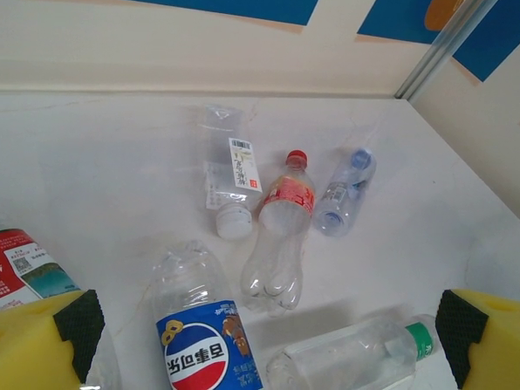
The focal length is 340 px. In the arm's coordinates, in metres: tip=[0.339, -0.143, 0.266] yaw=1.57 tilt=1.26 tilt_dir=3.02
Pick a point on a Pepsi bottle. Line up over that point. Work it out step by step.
Pepsi bottle: at (204, 346)
Going straight down, the gripper lands: below the picture
Error right in the picture ≈ 0.022 m
Error up in the picture ≈ 0.059 m
Picture right, in the arm's axes = (cos(yaw), sin(yaw)) = (cos(1.57), sin(1.57)) = (0.001, 1.000)
Picture up, in the arm's axes = (-sin(yaw), cos(yaw)) = (-1.000, 0.001)
Move = error right × picture right + error up × picture up = 0.022 × (0.001, 1.000) + 0.059 × (-1.000, 0.001) = (-0.059, 0.022) m
Goal = tip + move = (0.339, -0.143) + (-0.059, 0.022) = (0.280, -0.121) m
Distance to move = √((-0.059)² + 0.022²) = 0.063 m
Lined up before the move (within 0.02 m)? 0.063 ≥ 0.02, so no
